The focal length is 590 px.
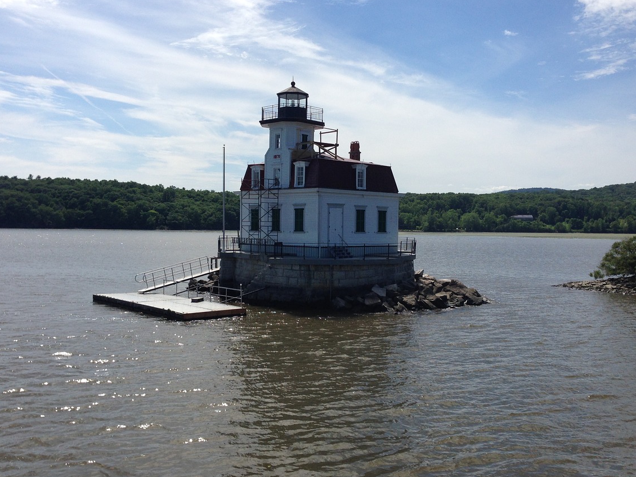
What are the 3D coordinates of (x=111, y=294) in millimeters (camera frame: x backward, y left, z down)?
(-32747, 11583, 3146)

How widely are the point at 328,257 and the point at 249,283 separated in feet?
16.2

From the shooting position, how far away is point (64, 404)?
14.7 metres

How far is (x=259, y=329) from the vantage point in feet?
81.0

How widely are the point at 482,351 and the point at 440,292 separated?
11554mm

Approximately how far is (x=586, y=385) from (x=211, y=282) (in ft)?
80.8

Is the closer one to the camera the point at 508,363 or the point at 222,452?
the point at 222,452

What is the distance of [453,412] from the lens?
14739 mm

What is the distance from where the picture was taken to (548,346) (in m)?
22.8

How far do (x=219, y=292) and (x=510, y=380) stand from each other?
20654 millimetres

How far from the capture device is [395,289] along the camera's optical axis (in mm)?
31213

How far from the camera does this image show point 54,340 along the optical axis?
22.2 meters

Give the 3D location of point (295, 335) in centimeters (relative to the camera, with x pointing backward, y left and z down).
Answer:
(-2373, 90, 394)

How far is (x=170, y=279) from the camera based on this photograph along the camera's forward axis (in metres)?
44.8

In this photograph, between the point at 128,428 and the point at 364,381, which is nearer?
the point at 128,428

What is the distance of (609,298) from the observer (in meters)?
37.3

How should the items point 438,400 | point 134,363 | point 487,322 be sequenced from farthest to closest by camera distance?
point 487,322 → point 134,363 → point 438,400

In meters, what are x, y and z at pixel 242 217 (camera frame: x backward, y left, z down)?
(-36.67, 4.75, -1.32)

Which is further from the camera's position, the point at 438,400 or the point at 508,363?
the point at 508,363

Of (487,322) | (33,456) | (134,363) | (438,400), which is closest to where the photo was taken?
(33,456)

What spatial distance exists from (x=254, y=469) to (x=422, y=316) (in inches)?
734

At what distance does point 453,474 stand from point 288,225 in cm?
2292

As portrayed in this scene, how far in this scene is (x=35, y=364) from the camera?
1838cm
